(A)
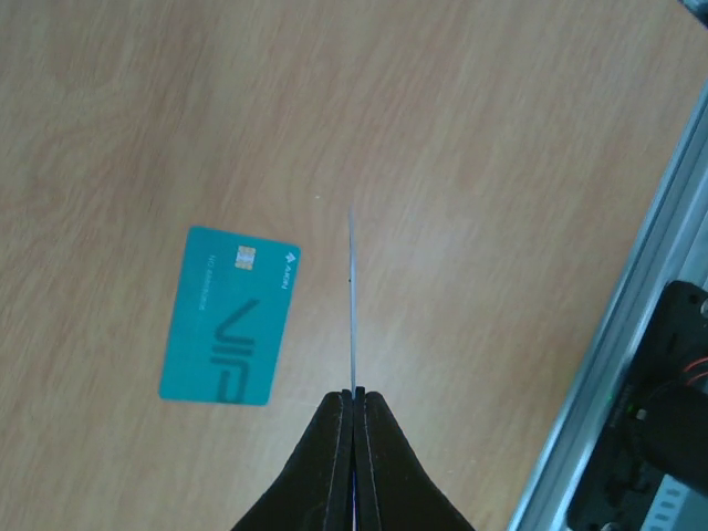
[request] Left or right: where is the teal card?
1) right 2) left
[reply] 2
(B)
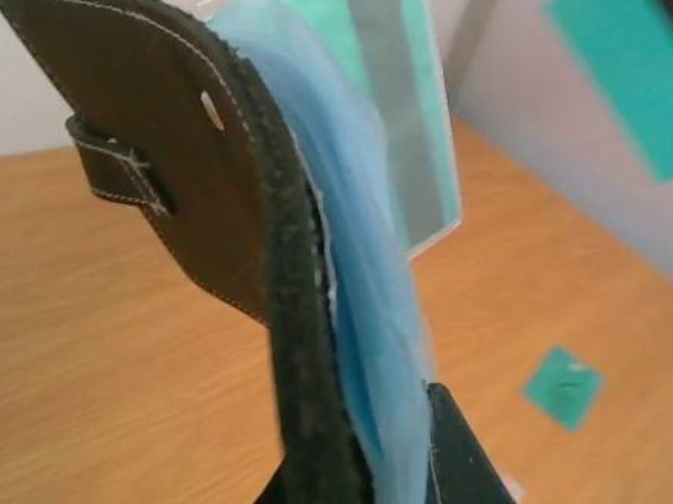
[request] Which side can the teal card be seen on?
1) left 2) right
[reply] 2
